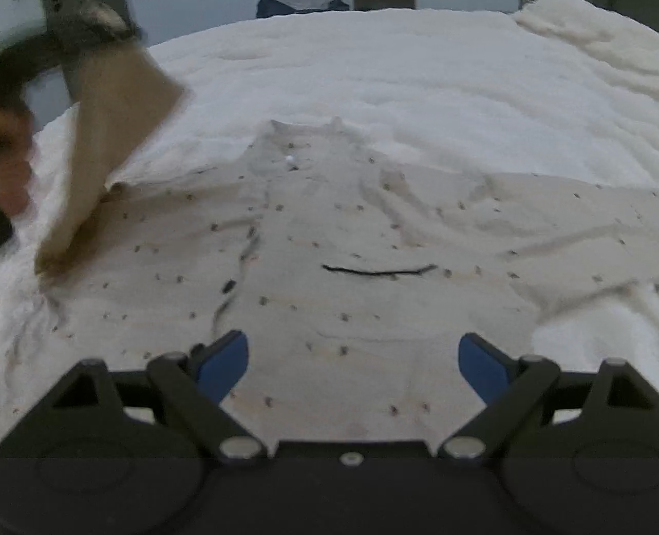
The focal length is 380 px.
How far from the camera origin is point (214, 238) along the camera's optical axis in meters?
0.397

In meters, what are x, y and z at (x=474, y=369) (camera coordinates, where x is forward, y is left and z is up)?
(0.112, -0.046, -0.032)

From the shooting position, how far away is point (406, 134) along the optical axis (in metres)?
0.513

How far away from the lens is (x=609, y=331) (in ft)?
0.842

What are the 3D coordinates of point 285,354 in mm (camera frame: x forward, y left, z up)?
(291, 34, -67)

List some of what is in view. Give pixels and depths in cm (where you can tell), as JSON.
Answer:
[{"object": "cream button-up shirt", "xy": [371, 240], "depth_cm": 37.1}, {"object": "white bed", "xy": [396, 65]}]

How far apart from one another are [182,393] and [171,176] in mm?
512

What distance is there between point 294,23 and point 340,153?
910mm

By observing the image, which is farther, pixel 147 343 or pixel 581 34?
pixel 581 34

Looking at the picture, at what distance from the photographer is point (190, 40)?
115.2 centimetres

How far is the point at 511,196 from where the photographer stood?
1.282ft

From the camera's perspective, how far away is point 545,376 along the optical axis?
77 mm

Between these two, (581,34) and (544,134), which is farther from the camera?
(581,34)

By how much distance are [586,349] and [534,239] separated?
0.435 ft

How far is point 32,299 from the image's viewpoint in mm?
375

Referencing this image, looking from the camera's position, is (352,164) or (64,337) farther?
(352,164)

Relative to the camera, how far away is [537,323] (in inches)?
10.95
